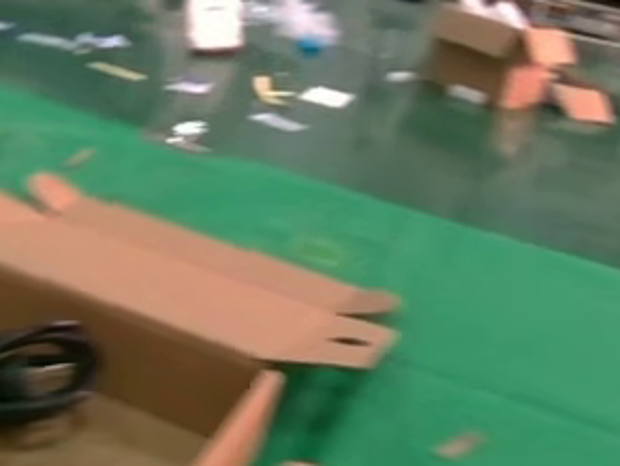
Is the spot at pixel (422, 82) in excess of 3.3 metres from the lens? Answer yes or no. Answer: Yes
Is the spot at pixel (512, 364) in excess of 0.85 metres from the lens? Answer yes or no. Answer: No
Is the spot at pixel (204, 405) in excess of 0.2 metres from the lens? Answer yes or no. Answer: Yes
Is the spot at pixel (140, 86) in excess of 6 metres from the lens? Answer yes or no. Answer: No
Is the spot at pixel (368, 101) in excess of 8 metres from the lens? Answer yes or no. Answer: No
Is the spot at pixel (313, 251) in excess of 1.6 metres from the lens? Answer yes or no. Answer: No
